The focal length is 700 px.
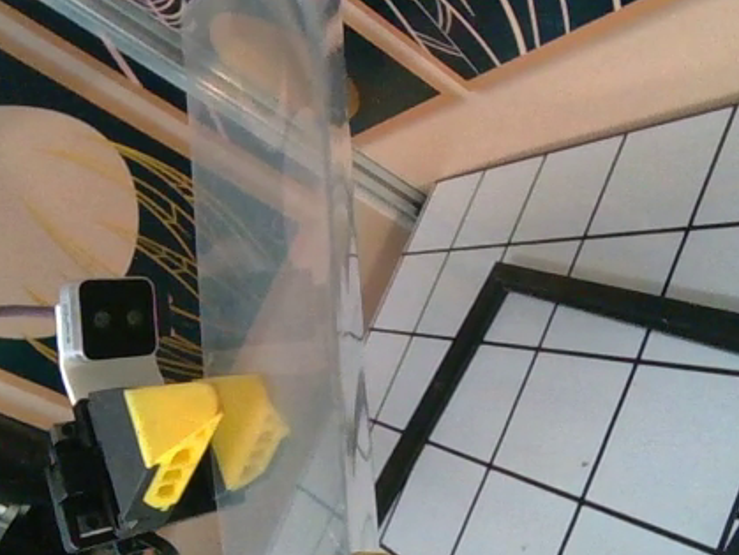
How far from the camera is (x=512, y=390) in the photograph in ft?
1.831

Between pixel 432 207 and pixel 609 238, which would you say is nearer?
pixel 609 238

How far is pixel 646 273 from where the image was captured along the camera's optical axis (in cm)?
50.2

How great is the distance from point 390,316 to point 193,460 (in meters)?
0.531

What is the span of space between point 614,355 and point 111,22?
0.622 m

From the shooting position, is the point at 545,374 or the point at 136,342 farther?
the point at 545,374

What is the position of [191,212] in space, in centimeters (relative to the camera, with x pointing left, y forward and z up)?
(21.0, 81.9, 7.6)

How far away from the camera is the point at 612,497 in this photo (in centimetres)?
42.8

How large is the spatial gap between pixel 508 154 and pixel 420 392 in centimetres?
25.9

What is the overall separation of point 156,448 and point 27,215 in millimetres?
570

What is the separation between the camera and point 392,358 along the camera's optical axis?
2.453ft

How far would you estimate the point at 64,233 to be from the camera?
758 millimetres

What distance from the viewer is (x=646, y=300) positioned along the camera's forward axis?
1.577ft

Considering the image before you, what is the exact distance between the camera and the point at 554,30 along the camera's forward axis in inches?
20.80

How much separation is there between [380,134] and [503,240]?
0.718 ft

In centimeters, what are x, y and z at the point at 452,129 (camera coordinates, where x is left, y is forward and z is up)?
(-8.3, 72.7, 14.9)

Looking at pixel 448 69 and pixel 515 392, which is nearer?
pixel 515 392

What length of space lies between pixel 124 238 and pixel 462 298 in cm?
38.8

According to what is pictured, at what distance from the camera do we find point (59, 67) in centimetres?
75.9

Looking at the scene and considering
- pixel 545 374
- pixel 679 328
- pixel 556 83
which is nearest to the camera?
pixel 679 328

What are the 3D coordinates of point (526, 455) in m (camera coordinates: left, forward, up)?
(-0.115, 0.508, -0.131)

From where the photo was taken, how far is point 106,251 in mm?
778

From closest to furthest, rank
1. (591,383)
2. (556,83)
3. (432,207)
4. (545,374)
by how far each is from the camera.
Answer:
(591,383), (545,374), (556,83), (432,207)
